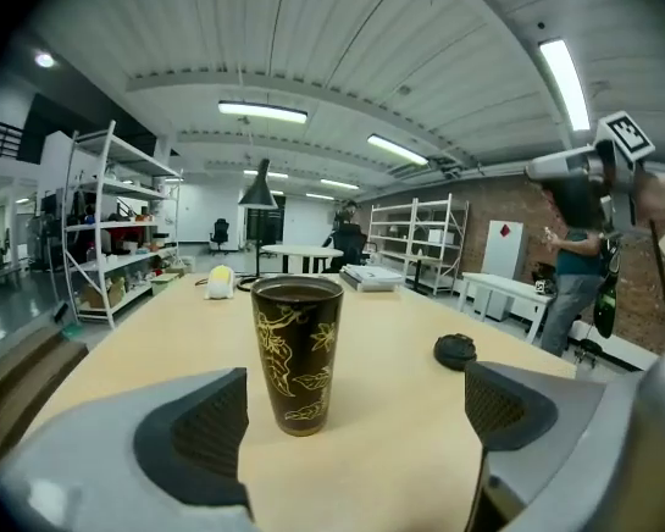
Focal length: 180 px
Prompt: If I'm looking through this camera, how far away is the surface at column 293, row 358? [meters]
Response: 0.14 m

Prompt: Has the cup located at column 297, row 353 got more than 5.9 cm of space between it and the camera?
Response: yes

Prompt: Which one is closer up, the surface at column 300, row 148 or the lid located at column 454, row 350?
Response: the lid located at column 454, row 350

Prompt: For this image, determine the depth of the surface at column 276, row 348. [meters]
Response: 0.14 m

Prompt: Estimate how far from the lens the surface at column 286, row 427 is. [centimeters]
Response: 17 cm

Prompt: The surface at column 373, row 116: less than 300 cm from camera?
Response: yes

